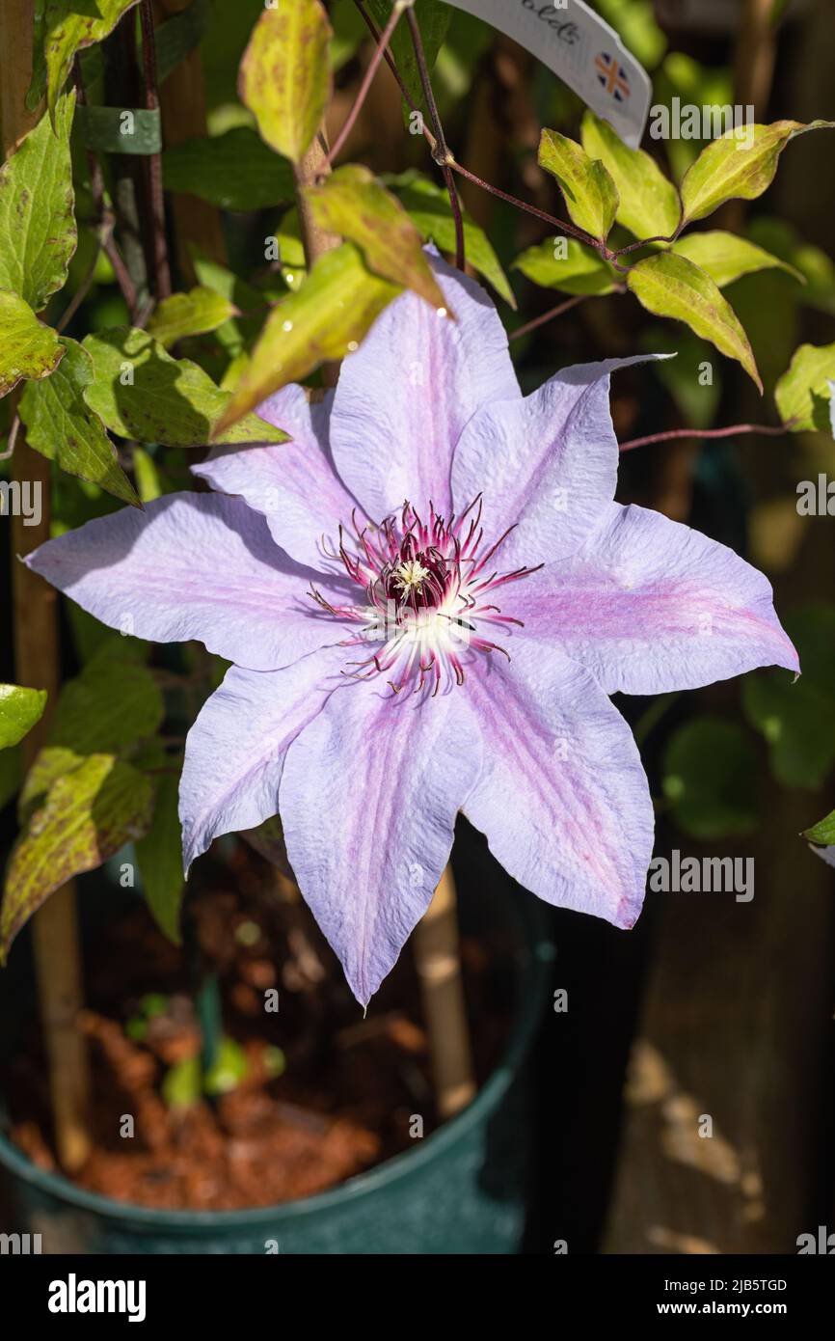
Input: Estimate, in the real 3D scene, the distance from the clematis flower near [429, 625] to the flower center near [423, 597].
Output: 0.007 metres
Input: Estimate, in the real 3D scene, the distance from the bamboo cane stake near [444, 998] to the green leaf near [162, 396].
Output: 0.252 metres
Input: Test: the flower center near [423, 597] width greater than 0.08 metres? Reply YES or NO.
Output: NO
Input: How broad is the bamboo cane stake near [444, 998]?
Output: 0.012 metres
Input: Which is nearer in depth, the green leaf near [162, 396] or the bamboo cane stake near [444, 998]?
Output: the green leaf
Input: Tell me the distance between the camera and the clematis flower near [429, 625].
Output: 0.408 metres
